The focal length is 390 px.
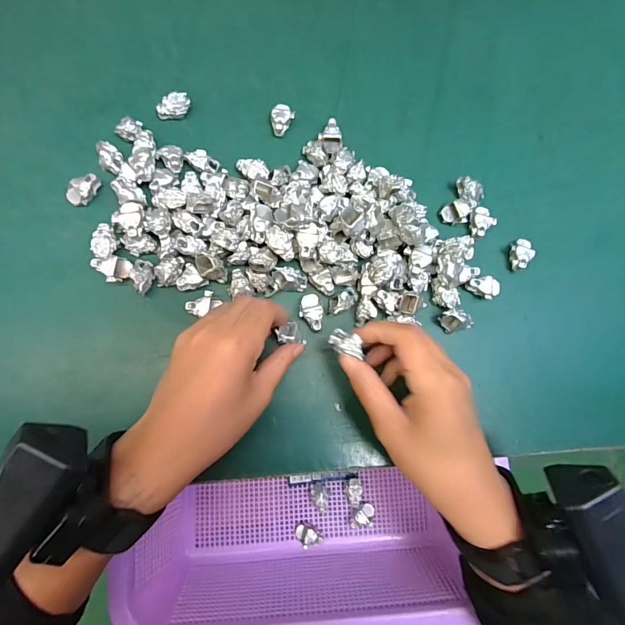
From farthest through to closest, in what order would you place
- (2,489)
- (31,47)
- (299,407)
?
(31,47), (299,407), (2,489)

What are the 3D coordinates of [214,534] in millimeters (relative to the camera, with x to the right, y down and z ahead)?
(-91, 206, 366)

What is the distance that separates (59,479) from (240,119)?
0.890ft

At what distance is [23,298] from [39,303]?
1.2 cm

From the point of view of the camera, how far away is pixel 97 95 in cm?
30.7

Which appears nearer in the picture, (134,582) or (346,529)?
(134,582)

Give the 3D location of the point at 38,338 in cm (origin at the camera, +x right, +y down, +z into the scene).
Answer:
(-19.5, 1.9, 28.0)

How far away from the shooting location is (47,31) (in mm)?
314

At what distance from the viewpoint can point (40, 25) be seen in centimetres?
31.5

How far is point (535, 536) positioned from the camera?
0.207m

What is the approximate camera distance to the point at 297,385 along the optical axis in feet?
0.926

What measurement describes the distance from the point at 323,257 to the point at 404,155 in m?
0.119

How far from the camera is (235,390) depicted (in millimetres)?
212

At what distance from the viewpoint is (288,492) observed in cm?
37.6

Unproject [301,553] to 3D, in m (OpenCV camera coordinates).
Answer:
(-0.010, 0.216, 0.354)

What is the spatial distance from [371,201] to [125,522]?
0.819ft

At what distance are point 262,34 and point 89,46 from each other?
138mm

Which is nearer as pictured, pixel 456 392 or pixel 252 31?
pixel 456 392

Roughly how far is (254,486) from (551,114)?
0.426 meters

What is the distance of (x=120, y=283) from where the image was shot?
11.17 inches

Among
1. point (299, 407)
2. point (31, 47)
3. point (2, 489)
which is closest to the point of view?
point (2, 489)

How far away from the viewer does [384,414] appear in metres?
0.225

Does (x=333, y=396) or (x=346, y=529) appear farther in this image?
(x=346, y=529)
